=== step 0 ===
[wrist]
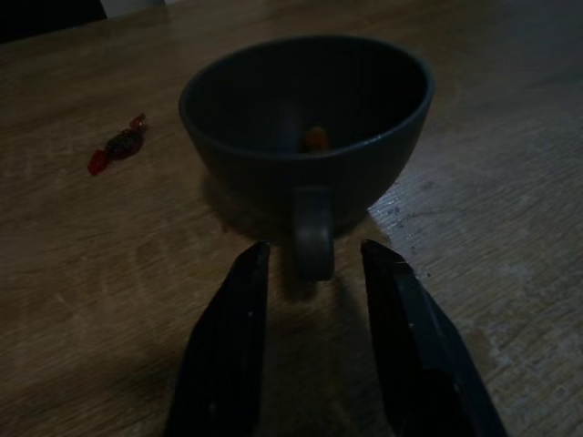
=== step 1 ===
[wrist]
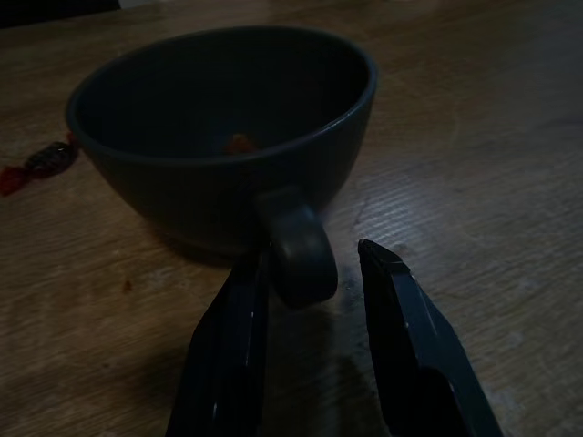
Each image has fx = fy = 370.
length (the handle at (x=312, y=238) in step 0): 2.9 centimeters
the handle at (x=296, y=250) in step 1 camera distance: 9.1 centimeters
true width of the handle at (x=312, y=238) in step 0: 1.2 centimeters
